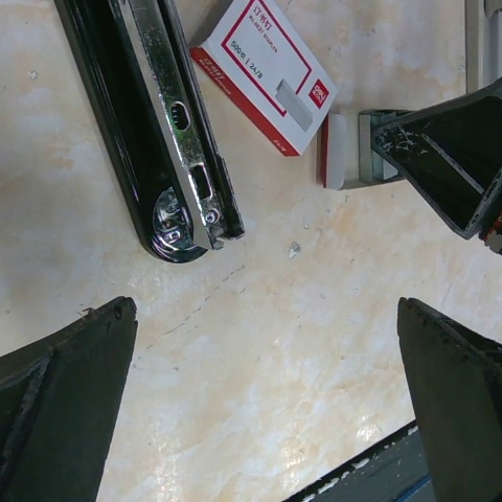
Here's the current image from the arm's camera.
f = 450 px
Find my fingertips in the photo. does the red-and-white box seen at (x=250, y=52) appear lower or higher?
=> Higher
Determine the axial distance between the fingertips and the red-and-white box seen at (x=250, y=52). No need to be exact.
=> Roughly 10 centimeters
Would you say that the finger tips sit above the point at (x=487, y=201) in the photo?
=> No
